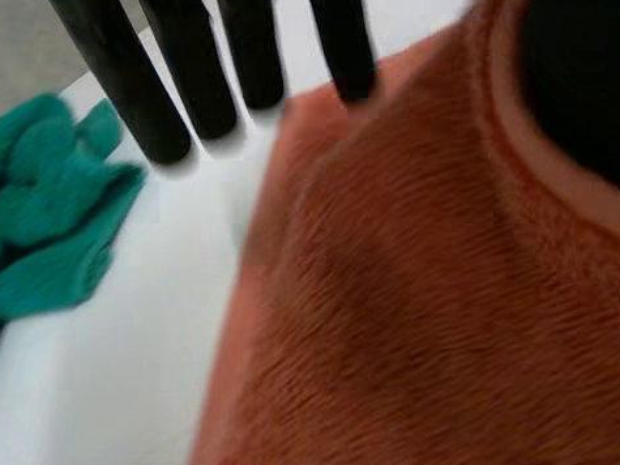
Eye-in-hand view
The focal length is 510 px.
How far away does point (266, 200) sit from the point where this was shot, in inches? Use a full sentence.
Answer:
In this image, the depth of point (266, 200) is roughly 7.9 inches.
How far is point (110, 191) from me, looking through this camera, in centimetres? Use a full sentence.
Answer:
In this image, the depth of point (110, 191) is roughly 28.4 centimetres.
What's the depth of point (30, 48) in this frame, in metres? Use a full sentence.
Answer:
Seen from the camera, point (30, 48) lies at a depth of 0.562 metres.
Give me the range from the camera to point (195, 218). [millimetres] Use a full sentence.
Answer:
The depth of point (195, 218) is 236 millimetres.
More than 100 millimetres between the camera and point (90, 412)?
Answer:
Yep.
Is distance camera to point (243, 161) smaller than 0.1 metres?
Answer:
Nope.
